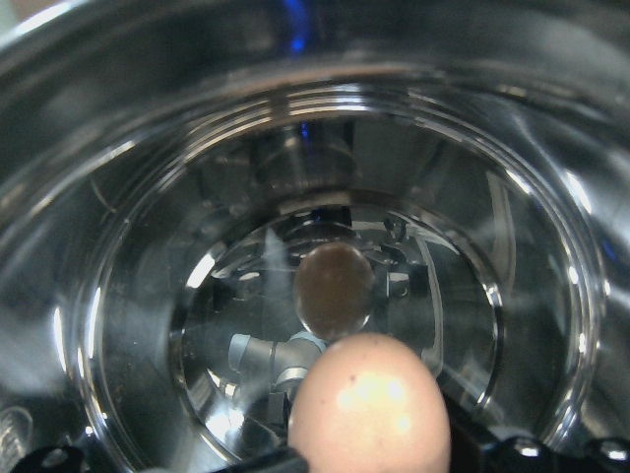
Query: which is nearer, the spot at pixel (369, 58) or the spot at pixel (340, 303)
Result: the spot at pixel (369, 58)
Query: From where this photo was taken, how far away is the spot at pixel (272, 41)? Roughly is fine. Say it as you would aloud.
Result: ten centimetres
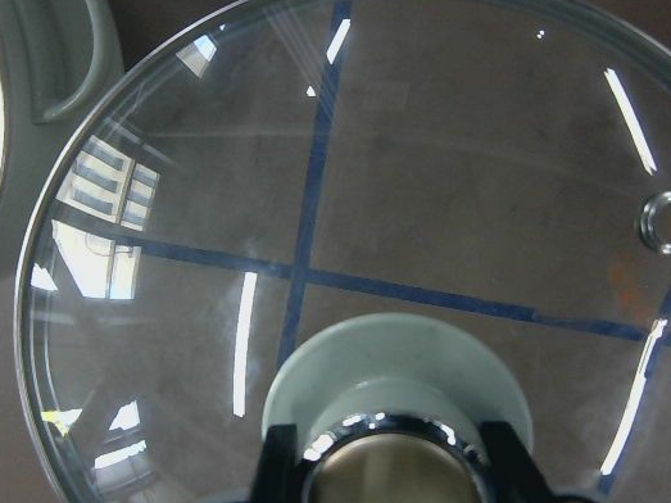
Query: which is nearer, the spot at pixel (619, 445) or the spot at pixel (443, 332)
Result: the spot at pixel (443, 332)
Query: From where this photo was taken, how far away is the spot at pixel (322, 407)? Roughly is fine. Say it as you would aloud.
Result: fifteen centimetres
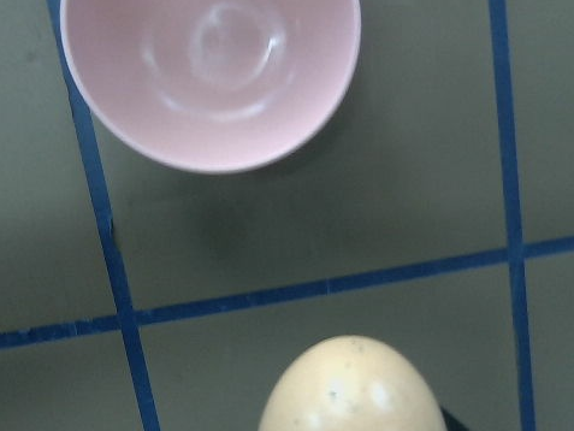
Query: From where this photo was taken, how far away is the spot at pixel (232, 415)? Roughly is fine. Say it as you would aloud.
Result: thirty-four centimetres
